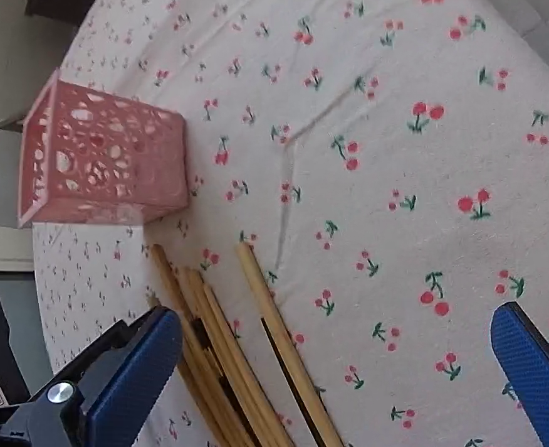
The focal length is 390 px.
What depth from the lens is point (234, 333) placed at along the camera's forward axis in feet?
0.733

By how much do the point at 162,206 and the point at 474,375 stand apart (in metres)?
0.199

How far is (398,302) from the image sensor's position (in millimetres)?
160

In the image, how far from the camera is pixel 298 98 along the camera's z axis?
0.652ft

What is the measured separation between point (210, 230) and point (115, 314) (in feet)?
0.517

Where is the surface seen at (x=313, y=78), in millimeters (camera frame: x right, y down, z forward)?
(19, -76, 193)

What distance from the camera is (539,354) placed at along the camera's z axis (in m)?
0.073

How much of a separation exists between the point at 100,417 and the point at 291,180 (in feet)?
0.499

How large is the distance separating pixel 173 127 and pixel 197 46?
6.5 centimetres

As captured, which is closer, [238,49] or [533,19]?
[238,49]

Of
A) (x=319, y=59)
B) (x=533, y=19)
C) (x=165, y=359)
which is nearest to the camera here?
(x=165, y=359)

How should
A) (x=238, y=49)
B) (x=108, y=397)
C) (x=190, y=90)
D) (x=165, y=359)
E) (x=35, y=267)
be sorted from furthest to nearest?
(x=35, y=267), (x=190, y=90), (x=238, y=49), (x=165, y=359), (x=108, y=397)

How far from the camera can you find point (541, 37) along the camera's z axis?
31.7 cm

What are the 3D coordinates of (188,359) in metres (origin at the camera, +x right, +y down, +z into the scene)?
(-0.060, 0.091, 0.247)

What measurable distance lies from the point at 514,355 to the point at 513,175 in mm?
76

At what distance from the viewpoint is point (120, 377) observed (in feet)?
0.267

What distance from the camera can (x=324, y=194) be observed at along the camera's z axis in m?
0.186

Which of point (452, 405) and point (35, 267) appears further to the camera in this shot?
point (35, 267)

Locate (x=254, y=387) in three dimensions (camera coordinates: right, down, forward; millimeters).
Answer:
(-14, 93, 208)

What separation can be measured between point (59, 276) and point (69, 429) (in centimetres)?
42.8

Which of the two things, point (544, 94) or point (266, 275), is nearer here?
point (544, 94)

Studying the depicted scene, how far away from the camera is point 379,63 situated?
0.553 feet

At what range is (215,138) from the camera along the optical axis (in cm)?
24.0
